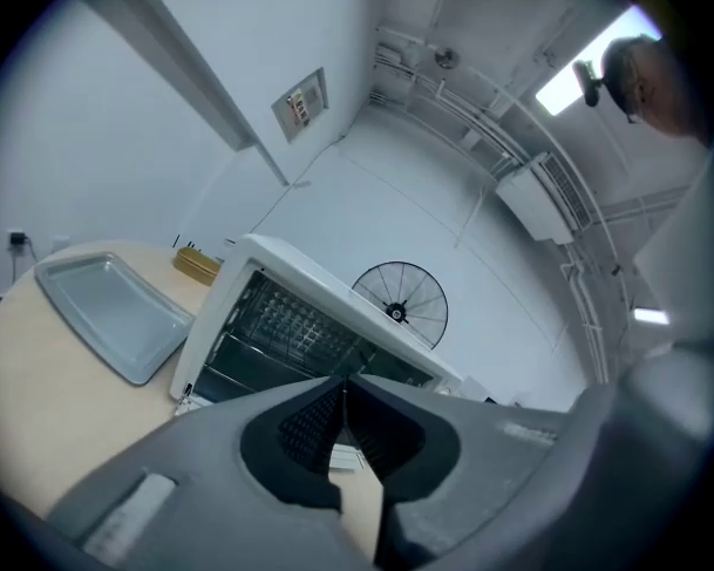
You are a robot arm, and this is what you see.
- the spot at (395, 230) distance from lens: 1778 millimeters
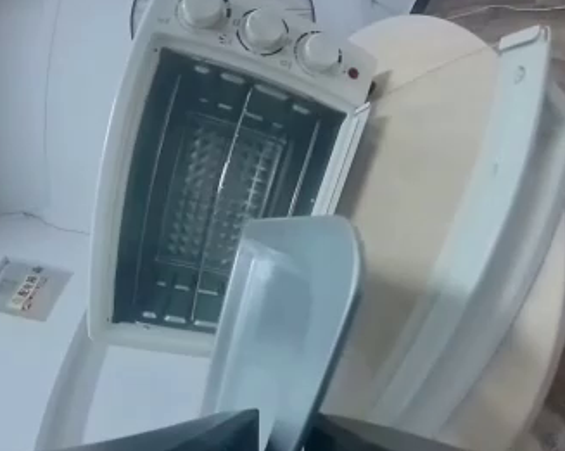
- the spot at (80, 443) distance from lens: 750 millimeters
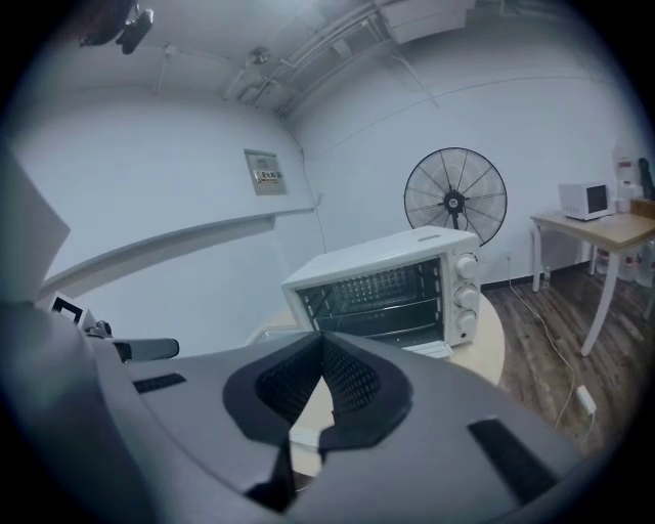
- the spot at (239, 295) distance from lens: 1289 millimeters
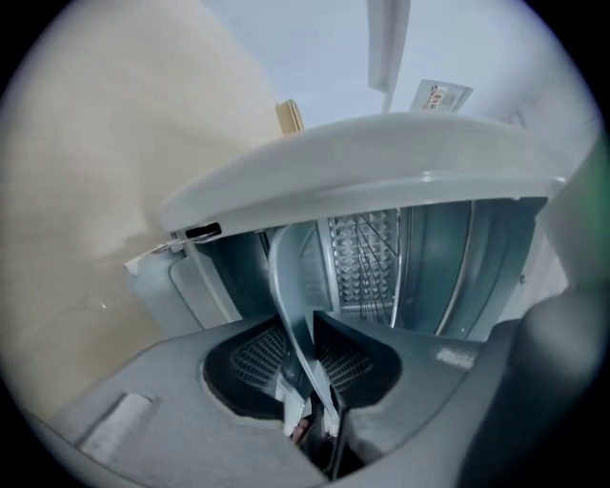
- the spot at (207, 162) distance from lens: 119 millimeters
